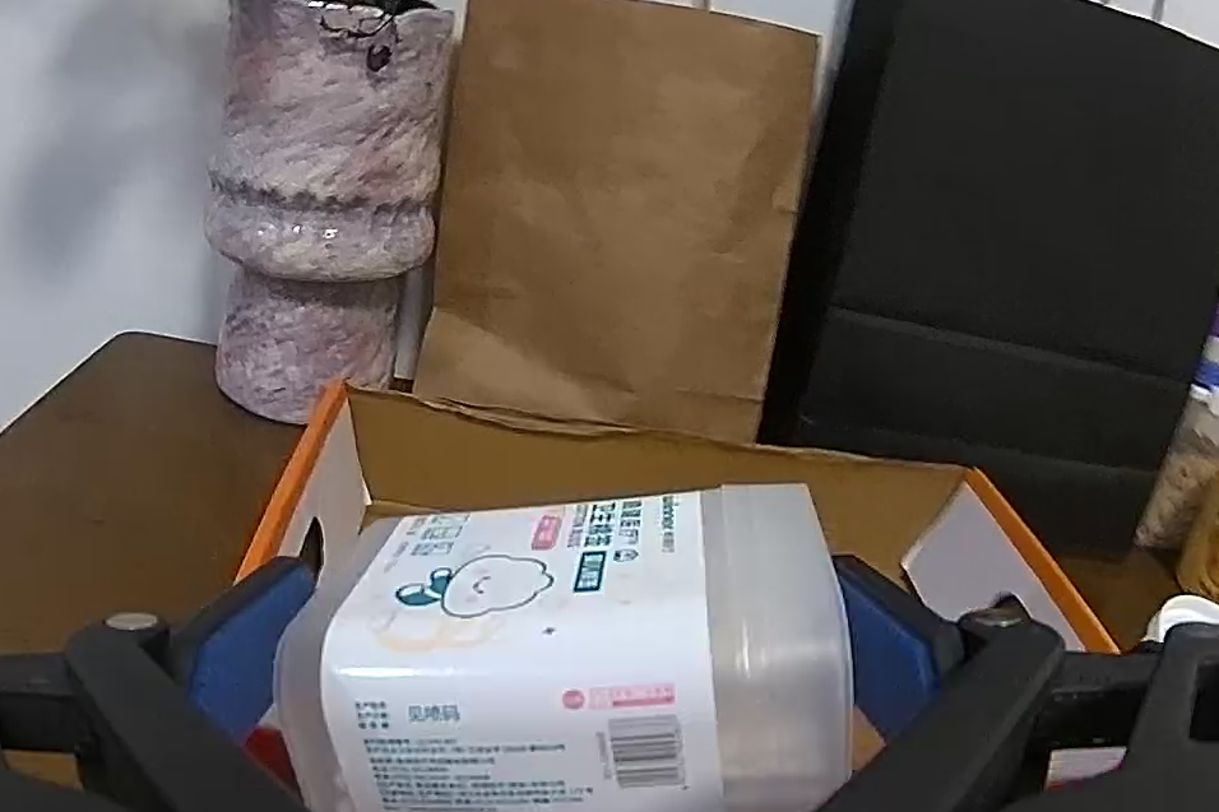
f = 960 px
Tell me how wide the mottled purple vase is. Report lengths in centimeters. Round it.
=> 12cm.
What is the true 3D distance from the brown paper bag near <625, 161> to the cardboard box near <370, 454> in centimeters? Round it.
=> 21cm.
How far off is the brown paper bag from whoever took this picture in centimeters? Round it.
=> 52cm.
